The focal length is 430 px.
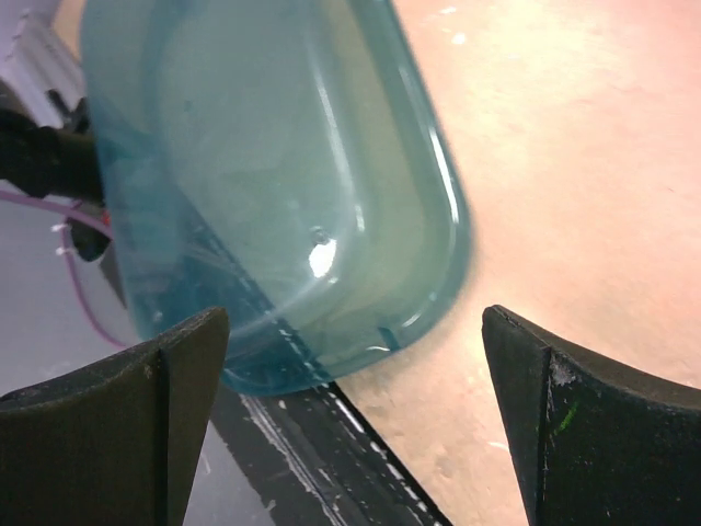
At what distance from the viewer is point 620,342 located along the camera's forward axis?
226 millimetres

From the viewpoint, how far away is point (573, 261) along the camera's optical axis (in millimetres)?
237

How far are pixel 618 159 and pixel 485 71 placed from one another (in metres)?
0.094

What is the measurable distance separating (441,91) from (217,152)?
0.667 feet

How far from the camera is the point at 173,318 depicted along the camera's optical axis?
364mm

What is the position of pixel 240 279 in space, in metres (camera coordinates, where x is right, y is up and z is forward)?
(-0.097, -0.009, 0.358)

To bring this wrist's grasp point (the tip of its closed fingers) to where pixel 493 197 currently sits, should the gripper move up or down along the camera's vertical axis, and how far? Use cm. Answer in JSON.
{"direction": "up", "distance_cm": 5.9}

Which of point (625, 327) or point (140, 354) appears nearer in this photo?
point (140, 354)

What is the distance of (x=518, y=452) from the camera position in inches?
4.66

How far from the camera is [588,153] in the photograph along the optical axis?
235 millimetres

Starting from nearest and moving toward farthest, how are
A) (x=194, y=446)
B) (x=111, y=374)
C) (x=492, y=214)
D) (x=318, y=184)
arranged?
(x=111, y=374) → (x=194, y=446) → (x=492, y=214) → (x=318, y=184)

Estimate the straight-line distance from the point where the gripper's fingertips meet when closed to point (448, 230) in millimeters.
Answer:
142

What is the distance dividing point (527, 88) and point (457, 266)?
0.371 feet

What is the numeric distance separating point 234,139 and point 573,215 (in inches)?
10.69

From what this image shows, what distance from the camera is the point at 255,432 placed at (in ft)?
1.110

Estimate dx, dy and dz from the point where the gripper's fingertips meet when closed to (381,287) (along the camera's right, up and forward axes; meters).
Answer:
(0.018, 0.003, 0.146)

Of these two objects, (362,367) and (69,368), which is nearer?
(362,367)

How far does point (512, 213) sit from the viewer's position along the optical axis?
0.834 ft

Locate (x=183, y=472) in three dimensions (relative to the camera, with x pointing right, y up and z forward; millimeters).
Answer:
(-46, -54, 112)

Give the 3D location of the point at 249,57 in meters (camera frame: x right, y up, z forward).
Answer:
(-0.091, 0.178, 0.361)

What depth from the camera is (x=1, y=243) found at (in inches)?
22.33

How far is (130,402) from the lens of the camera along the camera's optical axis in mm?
87

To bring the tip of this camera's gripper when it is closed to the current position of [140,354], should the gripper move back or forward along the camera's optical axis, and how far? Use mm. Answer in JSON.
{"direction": "back", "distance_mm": 50}

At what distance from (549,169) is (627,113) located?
4.6cm

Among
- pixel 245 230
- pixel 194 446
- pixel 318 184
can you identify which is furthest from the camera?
pixel 245 230

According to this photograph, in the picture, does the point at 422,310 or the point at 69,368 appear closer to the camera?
the point at 422,310

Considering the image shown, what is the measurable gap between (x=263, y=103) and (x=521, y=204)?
22.3 centimetres
